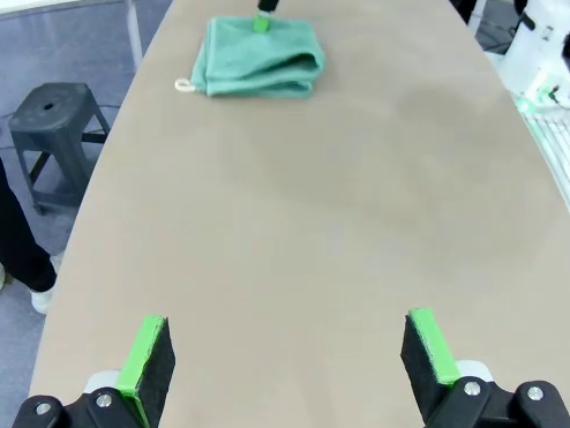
Judging from the image, how far is the mint green towel located at column 260, row 55 from the black stool located at column 58, row 119 in cm?
Answer:
94.3 cm
I'd like to know which is nearer the camera: the black stool located at column 58, row 119 or the mint green towel located at column 260, row 55.
Answer:
the mint green towel
Range to the surface at column 259, row 142 in cm?
Answer:
50.1 cm
Camera-to-surface at column 389, row 45 range in cm?
Answer:
66.6 cm
Please compare the surface at column 417, row 96 and the surface at column 429, row 357 and say which is nearer to the camera.
Answer:
the surface at column 429, row 357
How far off is the surface at column 429, row 357 from the surface at column 417, row 96 in cm?
Answer:
54.2 cm
is the surface at column 89, row 231 further away than 75 cm from cam
Answer:
nope
How far into the scene is the surface at column 432, row 120, counting from the camera in cm?
Answer:
55.0 cm
